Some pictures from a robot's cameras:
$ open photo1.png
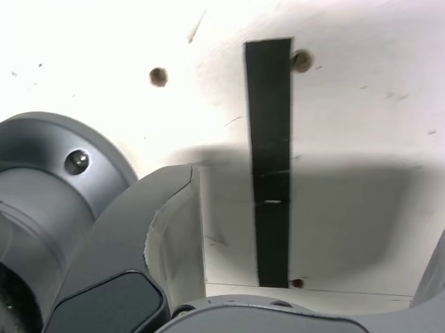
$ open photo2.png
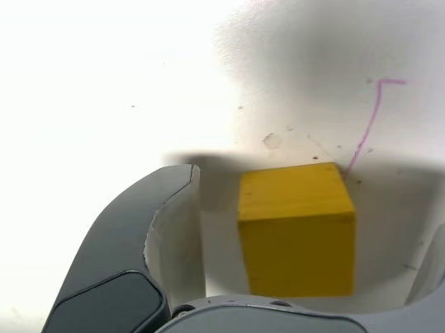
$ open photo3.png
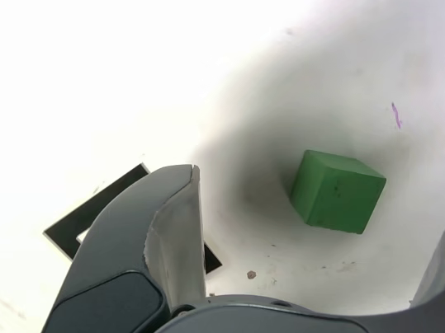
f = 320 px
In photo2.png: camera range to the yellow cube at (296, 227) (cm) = 11
